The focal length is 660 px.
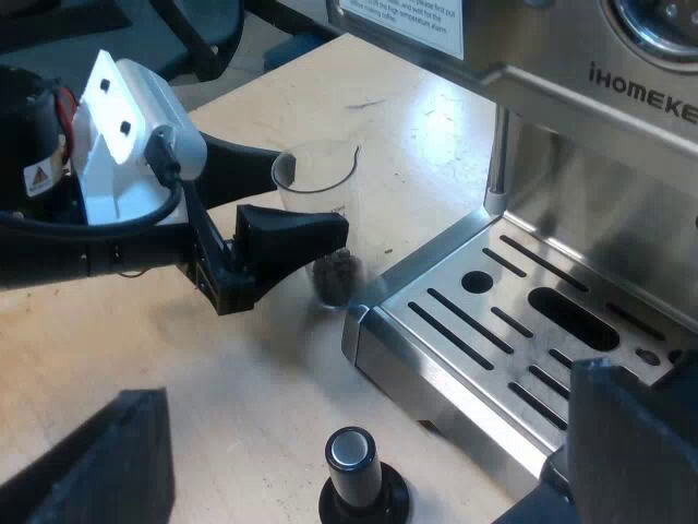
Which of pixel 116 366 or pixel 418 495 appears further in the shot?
pixel 116 366

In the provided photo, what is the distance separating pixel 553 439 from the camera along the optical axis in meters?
0.33

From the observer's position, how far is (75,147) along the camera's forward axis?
1.122 ft

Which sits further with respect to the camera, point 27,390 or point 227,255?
point 27,390

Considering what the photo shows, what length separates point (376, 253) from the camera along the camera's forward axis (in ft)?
1.67

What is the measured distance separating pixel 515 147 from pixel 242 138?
0.33m

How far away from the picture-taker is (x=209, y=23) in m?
1.45

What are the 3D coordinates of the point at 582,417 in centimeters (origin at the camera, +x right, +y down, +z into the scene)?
(3.5, 2.2, 10.4)

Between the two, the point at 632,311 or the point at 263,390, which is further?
the point at 263,390

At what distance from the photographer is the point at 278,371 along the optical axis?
44.4 cm

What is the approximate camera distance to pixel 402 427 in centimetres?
40.3

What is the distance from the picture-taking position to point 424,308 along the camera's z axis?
1.288 ft

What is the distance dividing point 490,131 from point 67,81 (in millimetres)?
1054

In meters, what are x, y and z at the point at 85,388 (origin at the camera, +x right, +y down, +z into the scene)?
(-0.185, 0.077, 0.454)

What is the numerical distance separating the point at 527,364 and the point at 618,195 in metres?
0.10

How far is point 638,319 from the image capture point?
1.210 feet

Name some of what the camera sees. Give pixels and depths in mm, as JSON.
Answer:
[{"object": "tamper", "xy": [354, 474], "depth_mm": 317}, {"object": "slotted metal drip tray", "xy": [513, 317], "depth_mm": 381}]

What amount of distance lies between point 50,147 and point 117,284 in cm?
21.3
